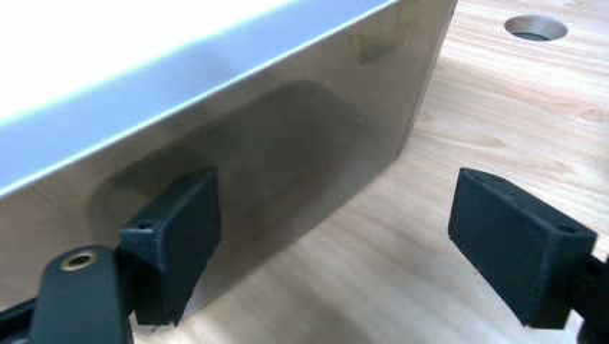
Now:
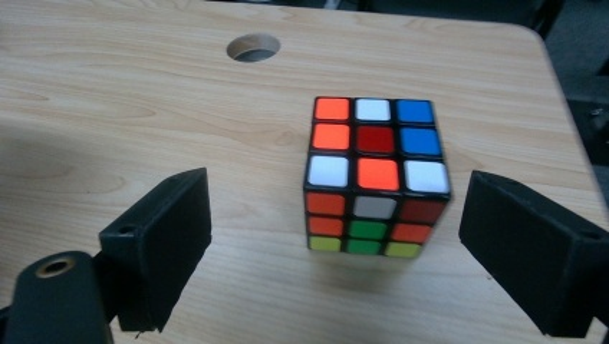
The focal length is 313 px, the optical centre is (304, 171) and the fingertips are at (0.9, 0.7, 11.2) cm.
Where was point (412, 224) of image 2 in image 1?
out of view
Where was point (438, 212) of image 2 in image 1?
out of view
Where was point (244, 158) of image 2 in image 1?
[547, 123]
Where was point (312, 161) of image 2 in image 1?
out of view
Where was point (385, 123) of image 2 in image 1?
out of view
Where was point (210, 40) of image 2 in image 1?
[484, 16]
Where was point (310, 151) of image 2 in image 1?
out of view
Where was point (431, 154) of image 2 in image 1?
out of view
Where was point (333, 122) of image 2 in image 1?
out of view
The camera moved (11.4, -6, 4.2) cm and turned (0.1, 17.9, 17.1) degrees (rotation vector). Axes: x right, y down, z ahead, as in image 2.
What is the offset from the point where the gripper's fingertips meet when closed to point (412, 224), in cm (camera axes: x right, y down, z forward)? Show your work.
Match in image 1: out of view, so can't triangulate
Depth by eye ≈ 13.1 cm
Right of the camera = (x - centre x) × depth / focal length = (412 - 304) × 13.1 / 313 = 4.5 cm
Down from the camera = (y - centre y) × depth / focal length = (224 - 171) × 13.1 / 313 = 2.2 cm
From the fingertips = (right, down, depth) - fingertips = (4.5, 2.2, 13.1) - (0.9, 0.7, 11.2) = (3.6, 1.5, 1.9) cm
Between the fingers? no
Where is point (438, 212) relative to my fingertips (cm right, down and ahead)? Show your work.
Match in image 1: out of view, so can't triangulate
Depth by eye ≈ 12.2 cm
Right of the camera = (x - centre x) × depth / focal length = (438 - 304) × 12.2 / 313 = 5.2 cm
Down from the camera = (y - centre y) × depth / focal length = (212 - 171) × 12.2 / 313 = 1.6 cm
From the fingertips = (right, down, depth) - fingertips = (5.2, 1.6, 12.2) - (0.9, 0.7, 11.2) = (4.3, 0.9, 1.0) cm
Between the fingers? maybe
